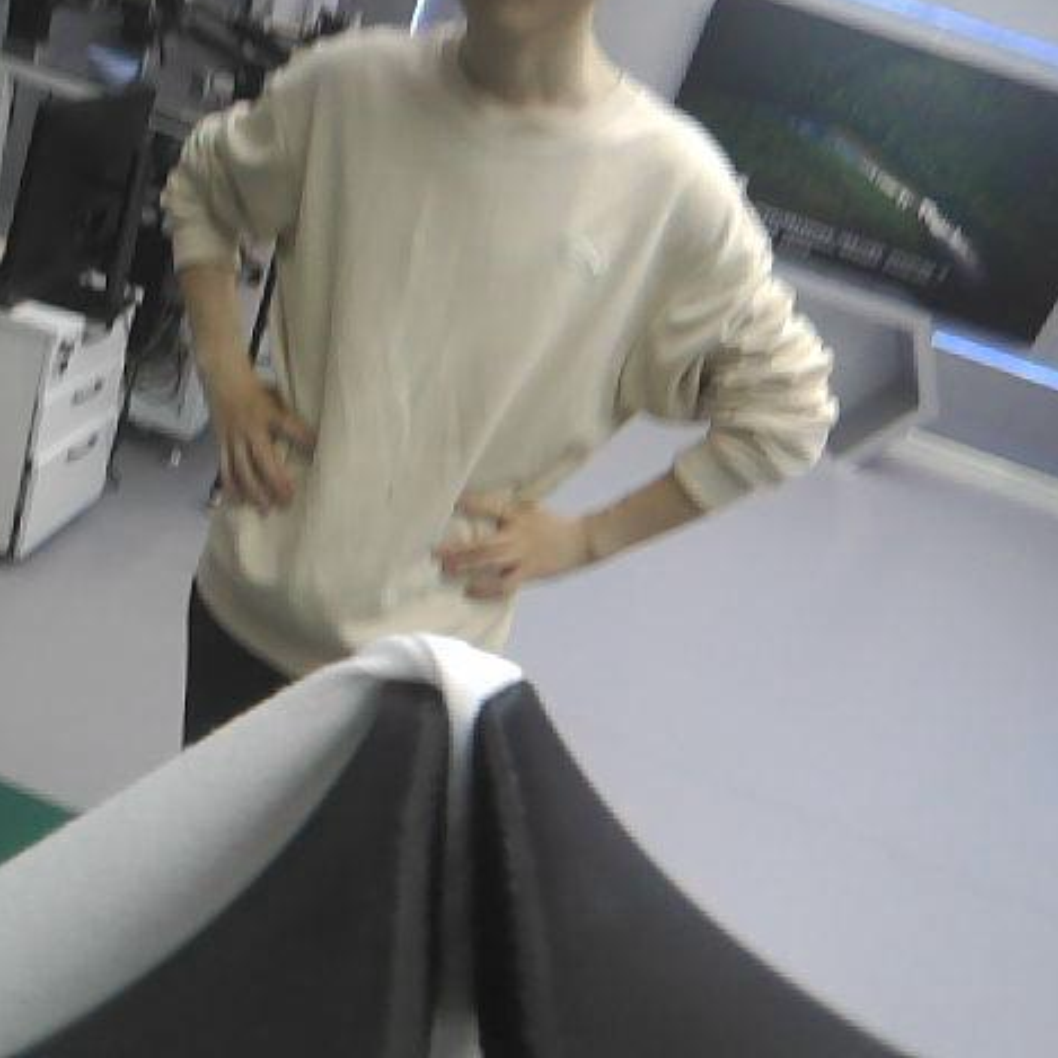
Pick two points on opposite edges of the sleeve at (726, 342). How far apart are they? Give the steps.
Physical size ≈ 17.5 cm
Edges: (617, 401), (792, 307)
Size in the image = √((792 - 617)² + (401 - 307)²) = 199 px
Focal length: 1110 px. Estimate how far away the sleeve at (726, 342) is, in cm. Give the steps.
Distance = focal length · physical size / size in the image = 1110 · 17.5 / 199 = 97.6 cm
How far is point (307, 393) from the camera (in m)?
1.068
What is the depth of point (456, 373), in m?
0.991
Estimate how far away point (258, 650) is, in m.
1.145
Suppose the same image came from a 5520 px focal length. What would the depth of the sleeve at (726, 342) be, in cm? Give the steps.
Distance = focal length · physical size / size in the image = 5520 · 17.5 / 199 = 485.4 cm
